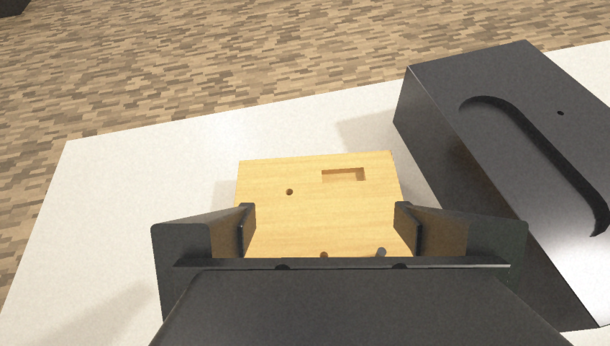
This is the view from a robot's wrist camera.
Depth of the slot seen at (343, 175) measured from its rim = 0.3 inches
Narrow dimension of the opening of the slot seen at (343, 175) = 0.5 inches
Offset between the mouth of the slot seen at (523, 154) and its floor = 0.2 inches
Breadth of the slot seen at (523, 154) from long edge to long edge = 1.8 inches
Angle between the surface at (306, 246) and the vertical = 90°
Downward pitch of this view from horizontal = 56°
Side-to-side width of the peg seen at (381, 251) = 0.2 inches
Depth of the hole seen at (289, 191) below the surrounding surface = 0.3 inches
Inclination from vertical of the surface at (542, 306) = 0°
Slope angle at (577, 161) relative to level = 0°
